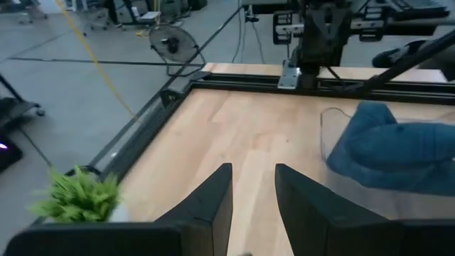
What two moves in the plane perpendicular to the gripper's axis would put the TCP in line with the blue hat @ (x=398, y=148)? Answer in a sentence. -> The gripper should go 22.8 cm to the right and 7.8 cm down.
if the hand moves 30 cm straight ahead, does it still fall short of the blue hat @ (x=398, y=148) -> No.
